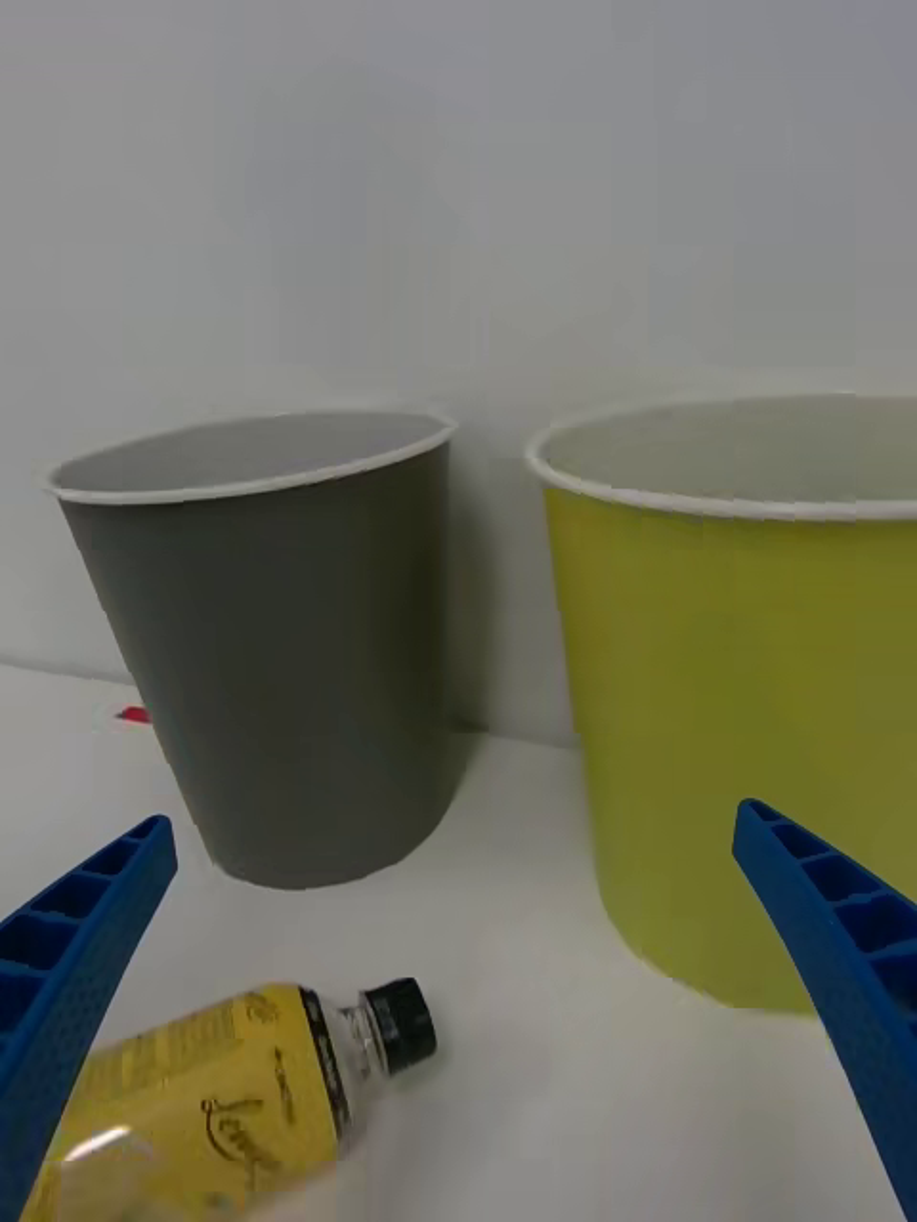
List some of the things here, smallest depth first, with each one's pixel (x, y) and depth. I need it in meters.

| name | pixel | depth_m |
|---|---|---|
| yellow-green bucket | [736, 581] | 0.226 |
| yellow plastic bottle | [203, 1116] | 0.241 |
| dark gray bucket | [272, 590] | 0.323 |
| small red object | [138, 715] | 0.600 |

